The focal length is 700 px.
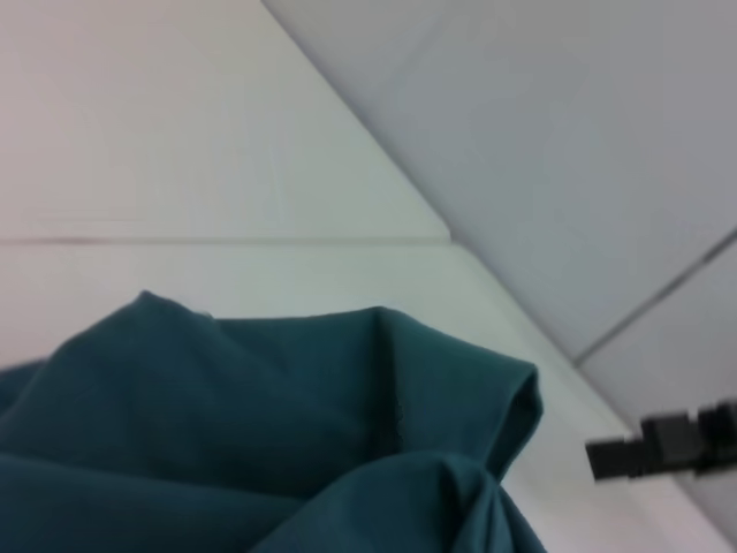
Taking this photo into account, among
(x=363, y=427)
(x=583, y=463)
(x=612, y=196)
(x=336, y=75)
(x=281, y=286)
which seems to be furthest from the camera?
(x=336, y=75)

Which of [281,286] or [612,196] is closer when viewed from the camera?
[281,286]

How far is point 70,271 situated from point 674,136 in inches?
20.98

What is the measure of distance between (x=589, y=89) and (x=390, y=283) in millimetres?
293

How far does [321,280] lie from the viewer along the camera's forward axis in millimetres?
510

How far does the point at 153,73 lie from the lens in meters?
0.570

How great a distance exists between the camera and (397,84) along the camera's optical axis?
0.814 meters

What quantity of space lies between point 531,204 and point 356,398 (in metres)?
0.417

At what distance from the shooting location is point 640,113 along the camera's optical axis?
660 mm

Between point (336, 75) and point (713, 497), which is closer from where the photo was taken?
point (713, 497)

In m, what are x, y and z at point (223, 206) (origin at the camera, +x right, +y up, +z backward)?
(-0.097, 0.053, -0.496)

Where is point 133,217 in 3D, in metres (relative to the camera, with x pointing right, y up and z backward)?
(-0.137, 0.038, -0.423)

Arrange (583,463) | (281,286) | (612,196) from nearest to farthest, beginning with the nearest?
1. (281,286)
2. (583,463)
3. (612,196)

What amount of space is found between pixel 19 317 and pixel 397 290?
0.316 m

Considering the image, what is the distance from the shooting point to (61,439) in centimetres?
28.4

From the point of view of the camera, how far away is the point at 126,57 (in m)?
0.559

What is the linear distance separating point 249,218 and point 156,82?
5.88 inches

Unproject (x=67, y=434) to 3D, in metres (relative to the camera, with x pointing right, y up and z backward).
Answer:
(-0.119, -0.062, -0.286)

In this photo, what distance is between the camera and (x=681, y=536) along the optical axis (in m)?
0.578

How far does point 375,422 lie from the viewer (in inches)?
15.05

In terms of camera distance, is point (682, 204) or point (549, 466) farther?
point (682, 204)

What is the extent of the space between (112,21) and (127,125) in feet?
0.498

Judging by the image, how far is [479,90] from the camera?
29.76 inches
